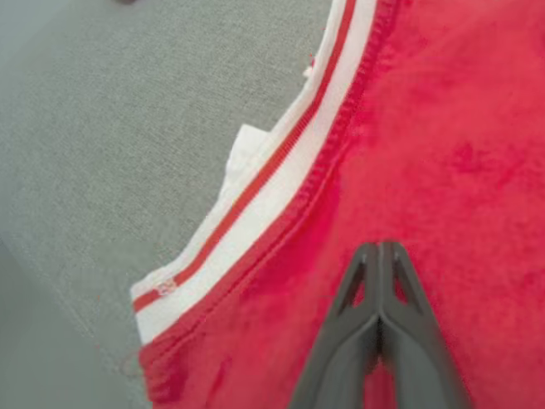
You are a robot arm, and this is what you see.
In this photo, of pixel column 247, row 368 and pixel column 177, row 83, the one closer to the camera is pixel column 247, row 368.
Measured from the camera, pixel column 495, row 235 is 90 millimeters away.
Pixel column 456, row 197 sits 99 millimeters from the camera.
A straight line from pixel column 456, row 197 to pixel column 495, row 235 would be 14 millimeters long.
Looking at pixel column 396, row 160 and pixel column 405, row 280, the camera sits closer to pixel column 405, row 280.
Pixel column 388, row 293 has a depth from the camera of 80 millimeters.
